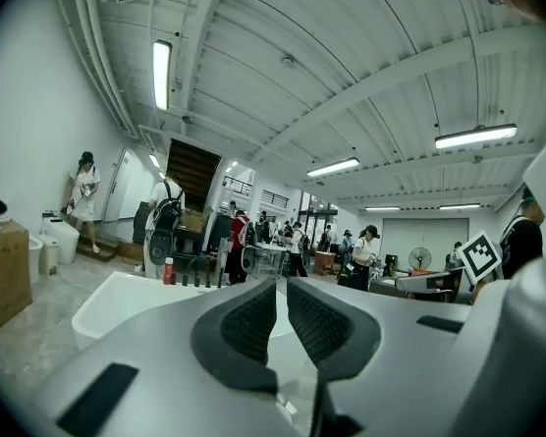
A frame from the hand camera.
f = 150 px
The z-distance from the camera to the surface at (259,121) is 7.2ft.
Straight-line distance, the surface at (154,113) to the surface at (183,283): 10.2ft.
From the surface at (194,106) to the surface at (360,167) it is 11.4ft.
The surface at (154,113) lies at roughly 6.6ft from the camera.
Depth-wise, of the surface at (153,245) and the surface at (194,106), the nearer is the surface at (153,245).
Seen from the camera, of the surface at (183,283) and the surface at (247,107) the further one is the surface at (247,107).
The z-distance from the camera to the surface at (360,167) is 9.3ft.
The surface at (259,121) and the surface at (247,107) sit about 1.1ft from each other.
